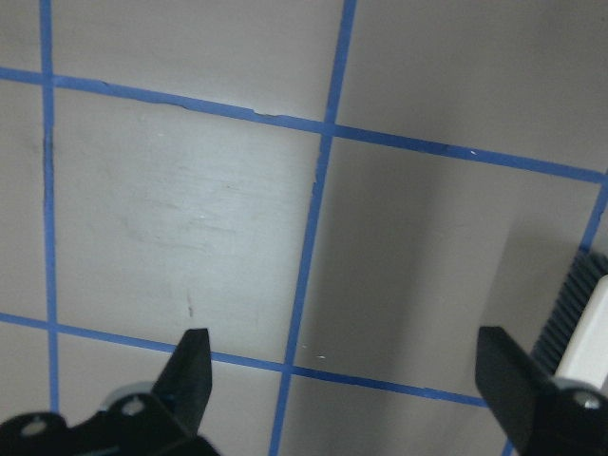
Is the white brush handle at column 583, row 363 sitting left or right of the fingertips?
right

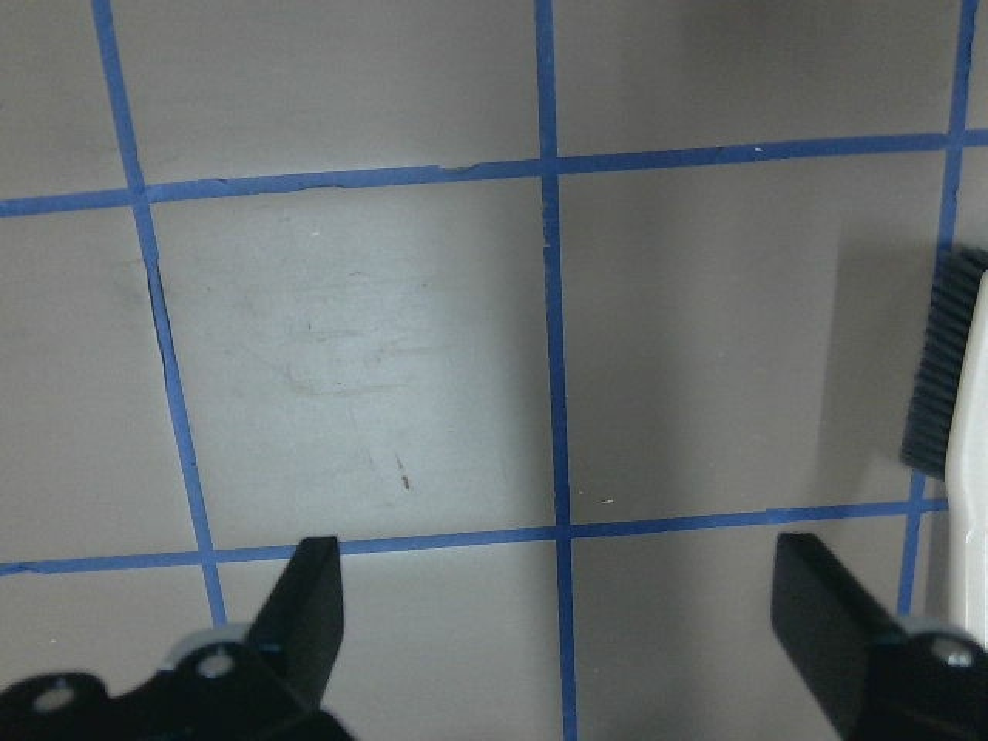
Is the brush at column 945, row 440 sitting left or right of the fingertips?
right

